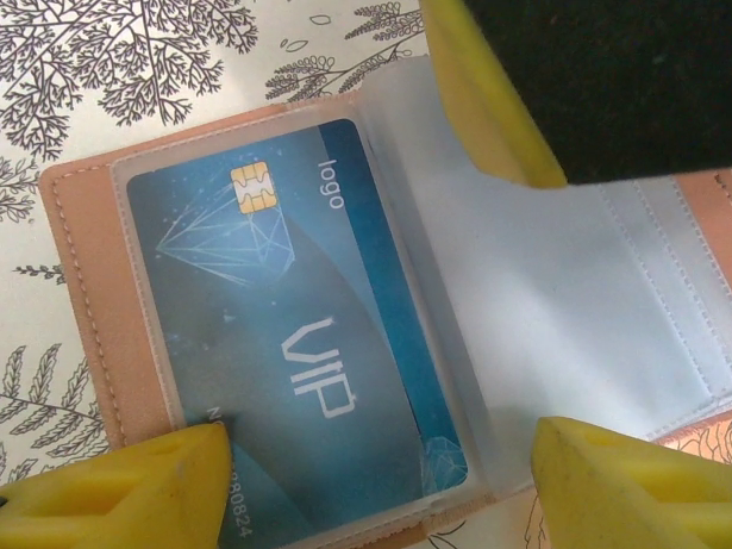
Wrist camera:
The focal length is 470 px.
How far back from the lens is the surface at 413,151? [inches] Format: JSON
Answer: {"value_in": 4.1}
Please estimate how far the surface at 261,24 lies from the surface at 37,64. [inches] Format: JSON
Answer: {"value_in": 2.3}
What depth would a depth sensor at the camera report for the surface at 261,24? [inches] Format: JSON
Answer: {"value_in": 4.9}
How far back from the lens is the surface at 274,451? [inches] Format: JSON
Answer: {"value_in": 3.8}
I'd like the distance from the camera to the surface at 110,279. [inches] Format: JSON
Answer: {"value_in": 4.1}
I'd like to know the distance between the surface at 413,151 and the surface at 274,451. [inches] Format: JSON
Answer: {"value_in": 2.8}
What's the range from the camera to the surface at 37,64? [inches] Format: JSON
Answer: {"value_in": 4.8}
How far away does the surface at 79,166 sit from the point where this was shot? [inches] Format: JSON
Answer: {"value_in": 4.3}
